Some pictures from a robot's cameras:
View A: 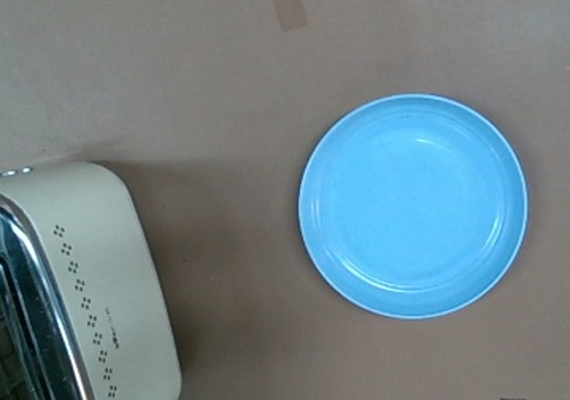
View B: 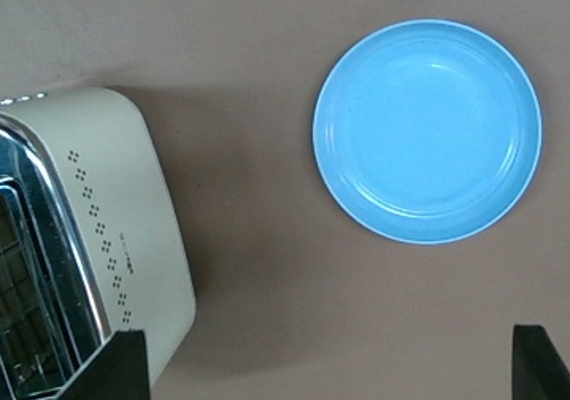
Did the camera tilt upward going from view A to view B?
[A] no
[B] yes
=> A
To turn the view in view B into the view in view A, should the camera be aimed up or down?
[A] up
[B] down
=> A
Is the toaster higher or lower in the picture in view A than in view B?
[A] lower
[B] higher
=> A
